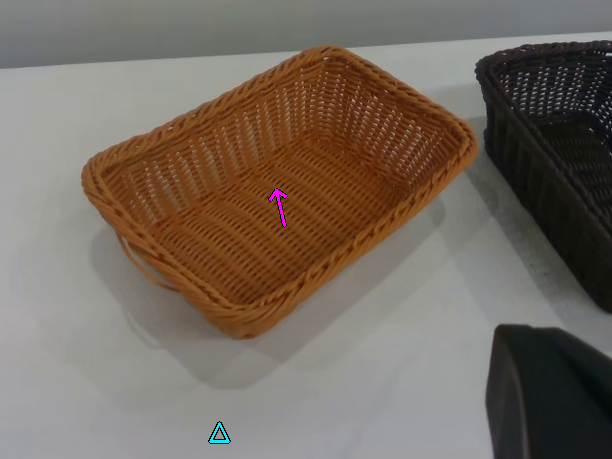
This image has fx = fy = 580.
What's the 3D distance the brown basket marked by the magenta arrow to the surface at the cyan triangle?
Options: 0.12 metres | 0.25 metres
0.25 metres
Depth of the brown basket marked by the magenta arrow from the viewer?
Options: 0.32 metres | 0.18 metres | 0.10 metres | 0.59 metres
0.59 metres
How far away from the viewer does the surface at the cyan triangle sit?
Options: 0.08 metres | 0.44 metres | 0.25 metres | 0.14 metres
0.44 metres
